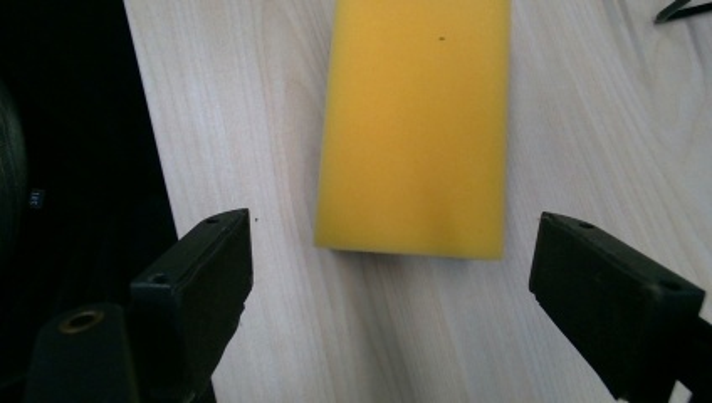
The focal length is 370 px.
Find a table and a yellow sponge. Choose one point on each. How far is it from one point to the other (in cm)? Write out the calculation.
Table: pixel (205, 162), depth ≈ 17.0 cm
Yellow sponge: pixel (418, 126), depth ≈ 13.6 cm
Offset across the image ≈ 9.4 cm
Depth offset = 17.0 - 13.6 = 3.4 cm
Straight-line distance = √(offset across the image² + depth offset²) = √(9.4² + 3.4²) = 10.0 cm
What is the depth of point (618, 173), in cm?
16.9
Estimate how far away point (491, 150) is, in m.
0.135
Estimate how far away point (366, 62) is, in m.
0.139
